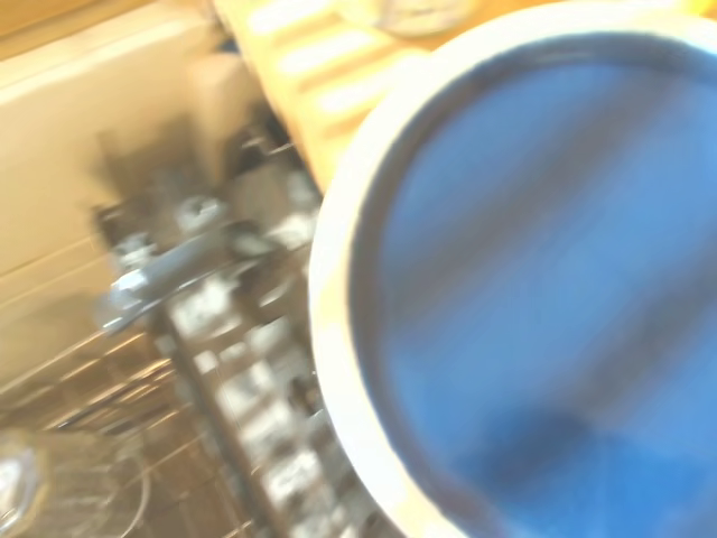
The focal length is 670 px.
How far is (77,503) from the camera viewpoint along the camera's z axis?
46.4cm

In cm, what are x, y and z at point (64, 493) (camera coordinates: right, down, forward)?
(-20.2, 14.7, 45.1)

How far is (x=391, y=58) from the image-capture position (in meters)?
0.30

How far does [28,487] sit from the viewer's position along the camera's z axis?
16.29 inches

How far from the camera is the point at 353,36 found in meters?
0.30

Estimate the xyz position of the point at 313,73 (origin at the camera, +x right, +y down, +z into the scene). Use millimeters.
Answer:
(-24, -87, 292)

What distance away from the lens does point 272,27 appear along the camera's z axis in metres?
0.30

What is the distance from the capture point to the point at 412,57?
298 mm

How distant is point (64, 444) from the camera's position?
46.0cm

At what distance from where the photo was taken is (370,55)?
0.30 m

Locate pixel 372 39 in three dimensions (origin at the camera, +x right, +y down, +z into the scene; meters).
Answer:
(0.002, -0.103, 0.299)

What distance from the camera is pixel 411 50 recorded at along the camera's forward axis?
0.30 meters
